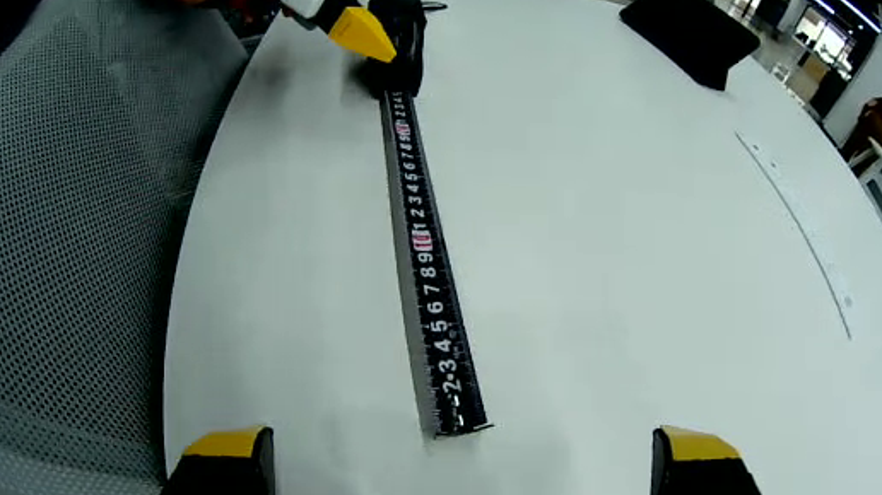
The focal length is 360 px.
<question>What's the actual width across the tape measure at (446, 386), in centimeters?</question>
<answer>2.7 cm</answer>
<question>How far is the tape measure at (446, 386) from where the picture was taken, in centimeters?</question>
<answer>15.5 cm</answer>
